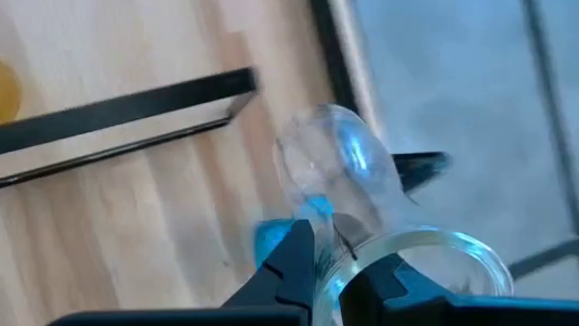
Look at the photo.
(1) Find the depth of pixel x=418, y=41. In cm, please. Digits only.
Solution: 136.4
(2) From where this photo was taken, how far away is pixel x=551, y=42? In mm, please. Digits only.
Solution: 1533
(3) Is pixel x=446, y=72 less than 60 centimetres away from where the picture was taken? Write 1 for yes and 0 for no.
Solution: 0
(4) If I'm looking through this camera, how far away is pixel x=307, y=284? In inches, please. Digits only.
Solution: 2.6
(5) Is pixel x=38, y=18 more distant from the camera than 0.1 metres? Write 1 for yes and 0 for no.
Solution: 1
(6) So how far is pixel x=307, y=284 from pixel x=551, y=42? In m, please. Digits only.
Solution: 1.934
